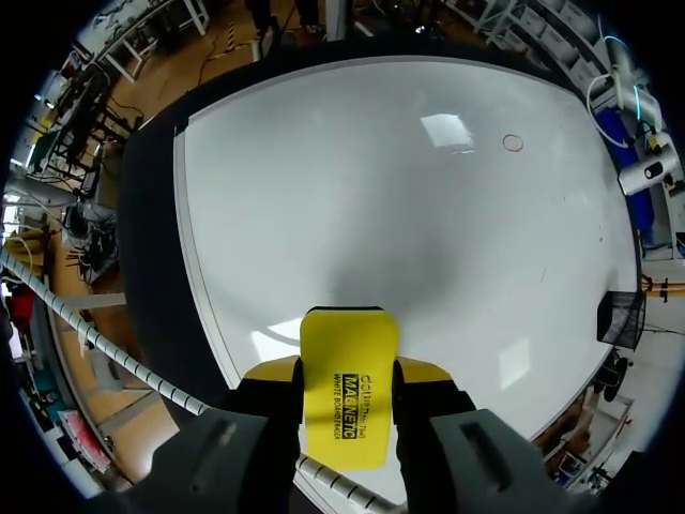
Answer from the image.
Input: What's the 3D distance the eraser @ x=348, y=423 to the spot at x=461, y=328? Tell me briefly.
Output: Going straight from the eraser @ x=348, y=423 to the spot at x=461, y=328 covers 14 cm.
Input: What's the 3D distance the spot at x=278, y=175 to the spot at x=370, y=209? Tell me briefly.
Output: Going straight from the spot at x=278, y=175 to the spot at x=370, y=209 covers 9 cm.
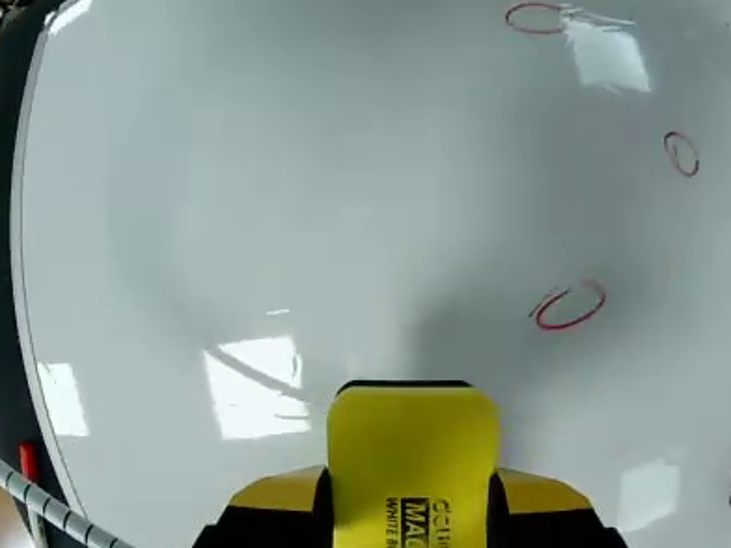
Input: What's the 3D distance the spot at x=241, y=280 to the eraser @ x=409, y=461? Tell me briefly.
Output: Going straight from the spot at x=241, y=280 to the eraser @ x=409, y=461 covers 13 cm.
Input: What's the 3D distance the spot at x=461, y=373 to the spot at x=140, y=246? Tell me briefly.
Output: Going straight from the spot at x=461, y=373 to the spot at x=140, y=246 covers 19 cm.
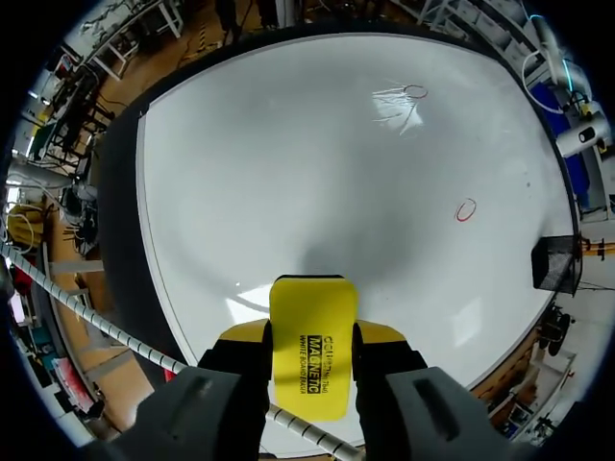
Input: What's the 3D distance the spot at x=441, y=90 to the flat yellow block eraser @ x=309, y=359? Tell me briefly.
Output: Going straight from the spot at x=441, y=90 to the flat yellow block eraser @ x=309, y=359 covers 35 cm.
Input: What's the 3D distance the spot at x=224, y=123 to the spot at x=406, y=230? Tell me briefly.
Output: Going straight from the spot at x=224, y=123 to the spot at x=406, y=230 covers 23 cm.
